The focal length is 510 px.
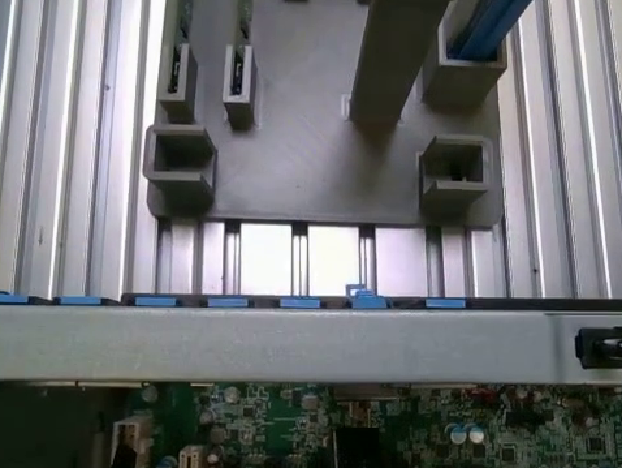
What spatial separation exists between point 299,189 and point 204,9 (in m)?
0.128

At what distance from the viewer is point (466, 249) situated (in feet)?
0.992

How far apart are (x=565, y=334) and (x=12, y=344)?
0.129m

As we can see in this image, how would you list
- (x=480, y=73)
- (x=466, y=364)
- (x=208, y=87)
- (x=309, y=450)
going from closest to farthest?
1. (x=466, y=364)
2. (x=309, y=450)
3. (x=480, y=73)
4. (x=208, y=87)

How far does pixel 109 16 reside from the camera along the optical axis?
332 mm

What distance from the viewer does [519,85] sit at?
32.8 cm

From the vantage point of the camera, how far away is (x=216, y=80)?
0.311m

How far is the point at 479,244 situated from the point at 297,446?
0.505 ft

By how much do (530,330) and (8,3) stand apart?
1.202 feet

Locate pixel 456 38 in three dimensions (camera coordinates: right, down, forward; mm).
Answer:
(78, -105, 275)

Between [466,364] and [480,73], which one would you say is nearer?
[466,364]

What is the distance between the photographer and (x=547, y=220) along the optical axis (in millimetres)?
306

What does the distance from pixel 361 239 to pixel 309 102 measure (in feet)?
0.292

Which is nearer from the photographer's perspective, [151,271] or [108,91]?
[151,271]

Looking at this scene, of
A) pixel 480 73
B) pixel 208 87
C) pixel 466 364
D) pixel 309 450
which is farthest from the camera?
pixel 208 87

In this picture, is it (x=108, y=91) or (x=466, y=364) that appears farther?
(x=108, y=91)

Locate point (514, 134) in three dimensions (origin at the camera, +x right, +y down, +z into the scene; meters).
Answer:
(0.127, -0.062, 0.320)

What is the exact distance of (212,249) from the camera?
299mm

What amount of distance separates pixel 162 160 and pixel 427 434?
7.82 inches

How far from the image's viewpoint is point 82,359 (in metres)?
0.116

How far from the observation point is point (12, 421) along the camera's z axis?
0.168 meters

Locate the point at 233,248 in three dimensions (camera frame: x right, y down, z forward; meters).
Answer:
(-0.045, 0.009, 0.301)

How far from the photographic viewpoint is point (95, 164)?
310mm
